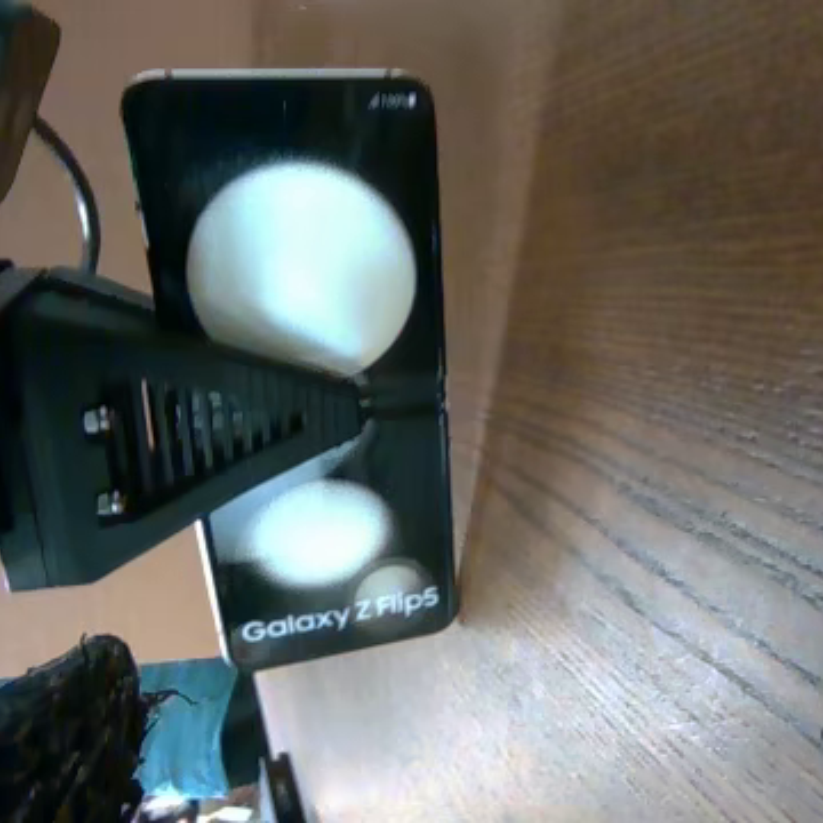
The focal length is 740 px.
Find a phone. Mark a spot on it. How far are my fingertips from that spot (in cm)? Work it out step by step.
Where the fingertips would meet: pixel (499, 681), depth: about 9.5 cm
Phone: pixel (282, 156), depth: about 15.7 cm
Forward = object depth - fingertip depth = 15.7 - 9.5 = 6.2 cm
Right of the fingertips: about -4.6 cm
Down from the fingertips: about -8.8 cm
Total distance = sqrt(forward^2 + right^2 + down^2) = sqrt(6.2^2 + (-4.6)^2 + (-8.8)^2) = 11.7 cm
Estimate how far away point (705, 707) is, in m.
0.130
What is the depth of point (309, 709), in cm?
50.7
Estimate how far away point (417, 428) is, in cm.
19.0
